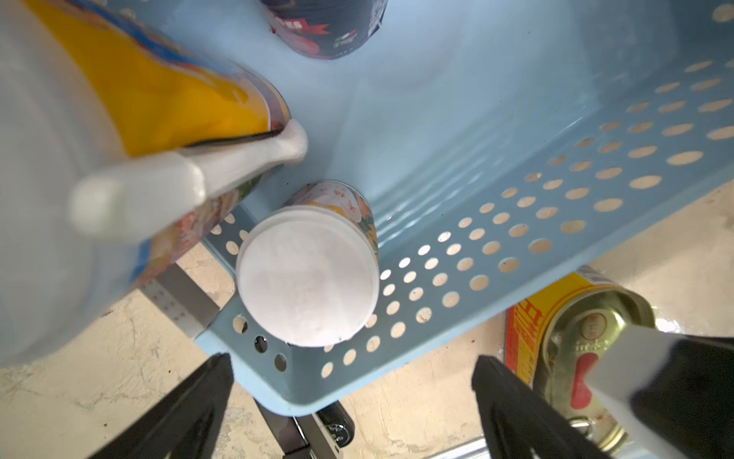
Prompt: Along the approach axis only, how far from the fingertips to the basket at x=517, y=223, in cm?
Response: 5.8 cm

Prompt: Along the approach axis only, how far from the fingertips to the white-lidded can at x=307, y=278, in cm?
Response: 2.7 cm

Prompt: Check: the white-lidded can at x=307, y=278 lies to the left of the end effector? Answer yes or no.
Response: yes

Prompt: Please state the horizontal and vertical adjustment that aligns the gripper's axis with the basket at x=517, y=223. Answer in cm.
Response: right 8.4 cm, up 2.7 cm

